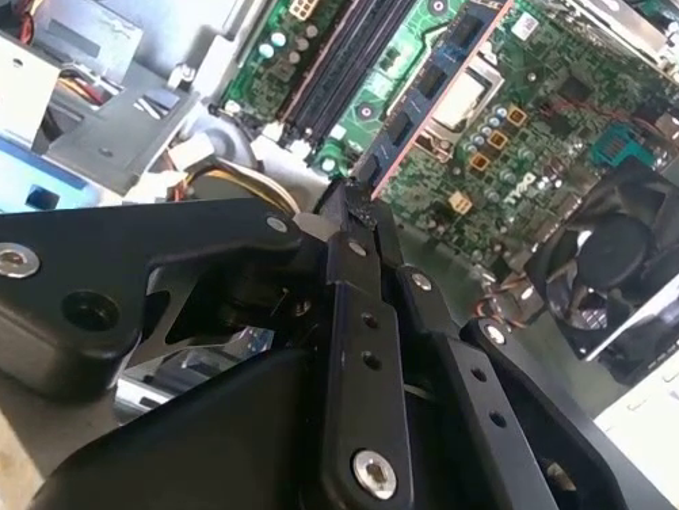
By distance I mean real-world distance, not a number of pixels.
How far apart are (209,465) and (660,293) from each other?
250 mm

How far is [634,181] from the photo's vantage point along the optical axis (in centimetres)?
29.9

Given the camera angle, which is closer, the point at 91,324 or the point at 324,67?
the point at 91,324

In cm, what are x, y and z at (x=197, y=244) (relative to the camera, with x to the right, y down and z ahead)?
(-2.5, -0.2, 9.2)

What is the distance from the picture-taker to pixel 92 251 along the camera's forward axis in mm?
78

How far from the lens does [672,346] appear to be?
0.831ft

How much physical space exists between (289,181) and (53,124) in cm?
16.5

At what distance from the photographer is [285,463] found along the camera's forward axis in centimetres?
6.8

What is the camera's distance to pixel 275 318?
0.370 ft

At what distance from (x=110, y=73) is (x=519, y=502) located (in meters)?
0.291

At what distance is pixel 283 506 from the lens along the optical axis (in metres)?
0.062

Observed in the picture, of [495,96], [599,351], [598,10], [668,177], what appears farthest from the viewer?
[495,96]

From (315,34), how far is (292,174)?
9.9 cm

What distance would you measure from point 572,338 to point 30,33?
1.025 ft

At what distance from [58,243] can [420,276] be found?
79 mm

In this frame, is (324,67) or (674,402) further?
(674,402)

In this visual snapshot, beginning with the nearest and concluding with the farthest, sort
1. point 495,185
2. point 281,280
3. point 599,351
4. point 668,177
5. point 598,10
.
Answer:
point 281,280 < point 598,10 < point 599,351 < point 668,177 < point 495,185

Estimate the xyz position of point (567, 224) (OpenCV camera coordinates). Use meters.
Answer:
(0.142, -0.019, 0.332)

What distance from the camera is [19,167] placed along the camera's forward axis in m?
0.193

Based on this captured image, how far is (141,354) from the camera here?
9.2 centimetres

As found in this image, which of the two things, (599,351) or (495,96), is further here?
(495,96)

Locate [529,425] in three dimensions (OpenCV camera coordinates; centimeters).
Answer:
(3.5, 3.1, 9.9)

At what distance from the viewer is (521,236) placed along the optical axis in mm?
393
